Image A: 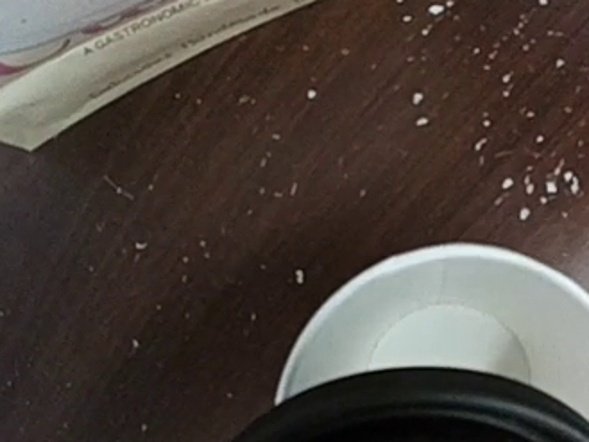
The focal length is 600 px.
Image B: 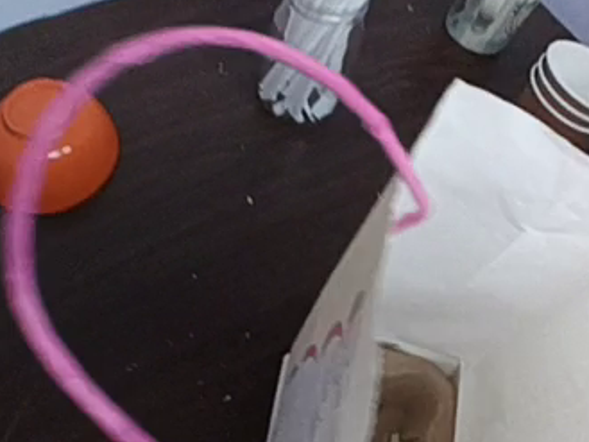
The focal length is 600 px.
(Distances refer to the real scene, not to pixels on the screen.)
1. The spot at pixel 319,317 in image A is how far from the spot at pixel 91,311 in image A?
14.7 cm
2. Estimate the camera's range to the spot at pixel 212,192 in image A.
24.3 cm
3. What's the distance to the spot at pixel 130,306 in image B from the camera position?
41.3 cm
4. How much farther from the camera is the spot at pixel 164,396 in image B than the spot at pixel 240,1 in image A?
17.3 cm
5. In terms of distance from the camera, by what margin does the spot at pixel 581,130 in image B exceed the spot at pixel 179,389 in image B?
8.2 cm
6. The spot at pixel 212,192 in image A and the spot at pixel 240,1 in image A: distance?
7.6 cm
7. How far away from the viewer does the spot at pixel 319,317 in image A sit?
13.5 cm
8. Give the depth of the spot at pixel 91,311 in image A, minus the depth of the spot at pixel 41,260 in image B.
-17.3 cm
